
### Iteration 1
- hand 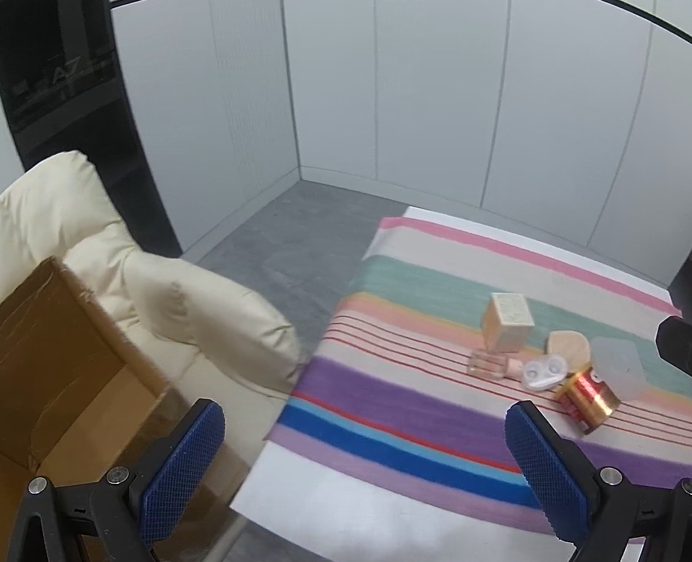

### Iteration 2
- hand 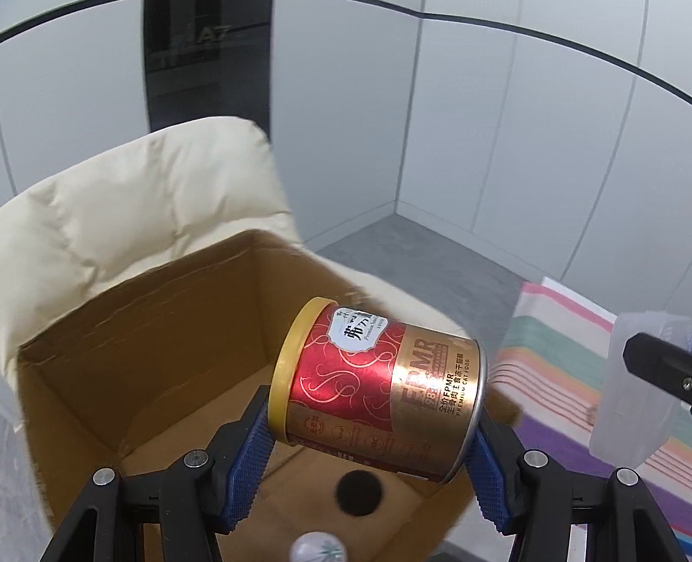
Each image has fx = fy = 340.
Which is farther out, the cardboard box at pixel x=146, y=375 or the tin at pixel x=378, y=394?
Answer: the cardboard box
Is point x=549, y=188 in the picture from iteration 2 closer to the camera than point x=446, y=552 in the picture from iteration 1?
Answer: no
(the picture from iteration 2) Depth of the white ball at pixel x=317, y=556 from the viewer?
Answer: 24.8 cm
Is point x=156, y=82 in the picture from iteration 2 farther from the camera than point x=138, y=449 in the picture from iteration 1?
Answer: yes
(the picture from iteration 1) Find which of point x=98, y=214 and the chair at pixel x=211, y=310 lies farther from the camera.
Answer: point x=98, y=214
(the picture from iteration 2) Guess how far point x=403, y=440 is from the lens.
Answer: 8.8 cm
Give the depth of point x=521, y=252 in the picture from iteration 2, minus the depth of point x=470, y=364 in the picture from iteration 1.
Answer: 97.2 cm
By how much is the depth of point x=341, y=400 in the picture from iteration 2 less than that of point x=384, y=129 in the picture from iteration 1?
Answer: 117.8 cm
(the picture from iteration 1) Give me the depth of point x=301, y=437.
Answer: 30.9 cm
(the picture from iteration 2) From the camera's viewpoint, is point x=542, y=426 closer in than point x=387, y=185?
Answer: yes
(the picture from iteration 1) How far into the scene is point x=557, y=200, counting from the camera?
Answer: 105.1 cm
